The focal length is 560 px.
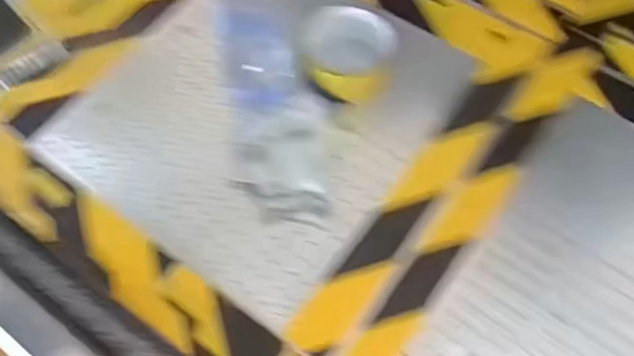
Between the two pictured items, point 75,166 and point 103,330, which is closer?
point 103,330

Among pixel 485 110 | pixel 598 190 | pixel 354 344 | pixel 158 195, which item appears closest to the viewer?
pixel 354 344

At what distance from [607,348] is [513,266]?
0.294 ft

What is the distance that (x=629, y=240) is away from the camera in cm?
58.2

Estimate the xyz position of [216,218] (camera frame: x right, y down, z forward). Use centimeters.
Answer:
(-8.5, 3.4, 47.1)

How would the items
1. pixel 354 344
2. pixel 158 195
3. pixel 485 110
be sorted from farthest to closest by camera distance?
1. pixel 485 110
2. pixel 158 195
3. pixel 354 344

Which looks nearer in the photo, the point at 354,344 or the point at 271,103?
the point at 354,344

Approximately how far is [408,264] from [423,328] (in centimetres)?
5.2

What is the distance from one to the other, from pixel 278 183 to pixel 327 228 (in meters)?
0.056

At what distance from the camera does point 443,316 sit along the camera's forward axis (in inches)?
17.48

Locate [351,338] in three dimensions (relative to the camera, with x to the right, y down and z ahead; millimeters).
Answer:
(27, 124, 433)

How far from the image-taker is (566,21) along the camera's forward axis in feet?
1.933

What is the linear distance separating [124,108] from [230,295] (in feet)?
0.685

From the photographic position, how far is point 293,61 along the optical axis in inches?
20.93

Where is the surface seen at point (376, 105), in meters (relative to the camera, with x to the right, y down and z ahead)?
(0.055, -0.068, 0.533)

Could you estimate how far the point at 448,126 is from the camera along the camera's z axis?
0.530 meters

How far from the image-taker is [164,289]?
0.446 metres

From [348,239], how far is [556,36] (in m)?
0.302

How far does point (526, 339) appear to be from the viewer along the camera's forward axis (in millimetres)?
439

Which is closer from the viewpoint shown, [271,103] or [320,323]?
[320,323]

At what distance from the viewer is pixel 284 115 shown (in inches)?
20.47

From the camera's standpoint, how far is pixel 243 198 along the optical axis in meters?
0.477

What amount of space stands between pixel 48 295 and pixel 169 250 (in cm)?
10.7
